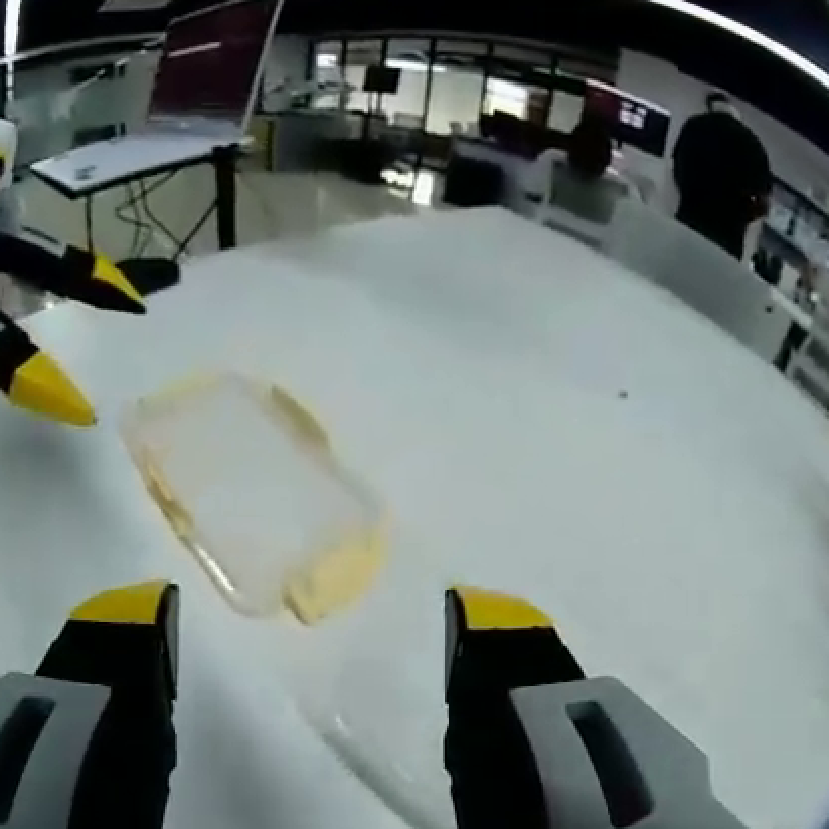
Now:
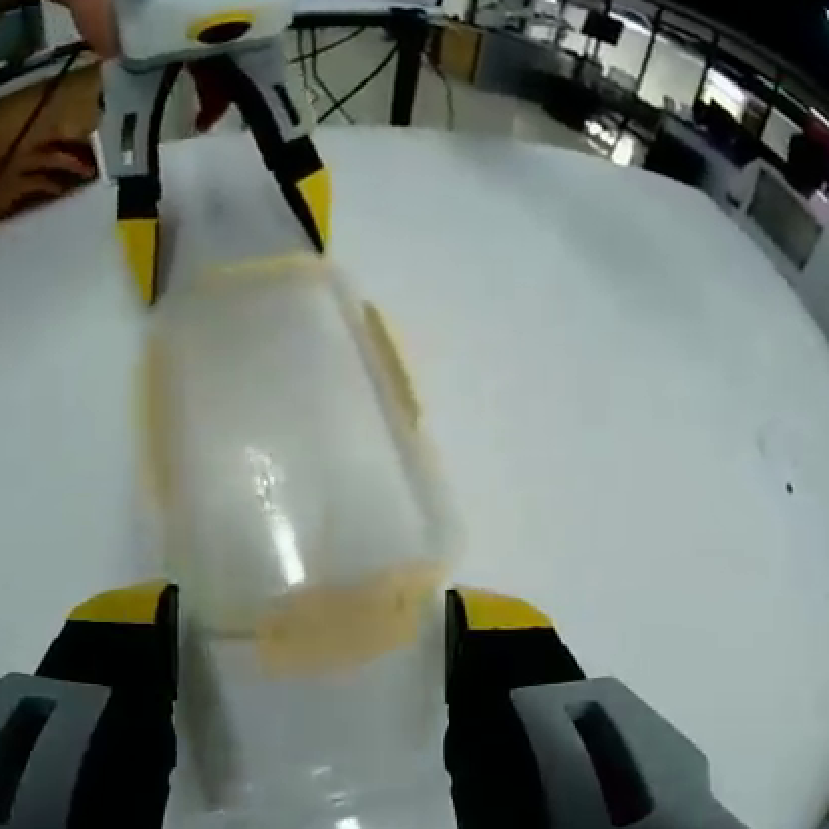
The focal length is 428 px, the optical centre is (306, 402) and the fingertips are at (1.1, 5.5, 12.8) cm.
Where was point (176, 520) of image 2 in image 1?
[200, 557]
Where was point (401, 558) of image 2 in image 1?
[356, 529]
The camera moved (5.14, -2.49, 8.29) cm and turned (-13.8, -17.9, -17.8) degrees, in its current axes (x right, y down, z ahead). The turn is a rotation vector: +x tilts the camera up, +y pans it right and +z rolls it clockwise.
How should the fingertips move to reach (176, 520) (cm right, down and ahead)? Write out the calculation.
In image 1: (200, 557)
Lens distortion: small
Without the rotation = (200, 557) rotated by (13.8, 17.9, 17.8) degrees = (313, 429)
Shift in x = 313 - 176 = 137 px
Pixels from centre = 313 - 306 = 7 px
Depth = (focal length * move right - pixels from centre * move ahead) / shift = (428 * 5.14 - 7 * 8.29) / 137 = (2199.92 - 58.03) / 137 = 2141.89 / 137 = 15.6 cm
Right of the camera: about -5.1 cm
Down from the camera: about 4.6 cm
Offset = (right, down, depth) - fingertips = (-5.1, 4.6, 15.6) - (1.1, 5.5, 12.8) = (-6.2, -0.9, 2.8) cm
Between the fingers? no
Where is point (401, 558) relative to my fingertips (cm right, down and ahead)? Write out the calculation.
In image 1: (356, 529)
Lens distortion: small
Without the rotation = (356, 529) rotated by (13.8, 17.9, 17.8) degrees = (466, 459)
Shift in y = 459 - 558 = -99 px
Pixels from centre = 459 - 402 = 57 px
Depth = (focal length * move down - pixels from centre * move ahead) / shift = (428 * (-2.49) - 57 * 8.29) / (-99) = (-1065.72 - 472.53) / (-99) = -1538.25 / (-99) = 15.5 cm
Right of the camera: about 3.7 cm
Down from the camera: about 6.1 cm
Offset = (right, down, depth) - fingertips = (3.7, 6.1, 15.5) - (1.1, 5.5, 12.8) = (2.6, 0.6, 2.7) cm
Between the fingers? no
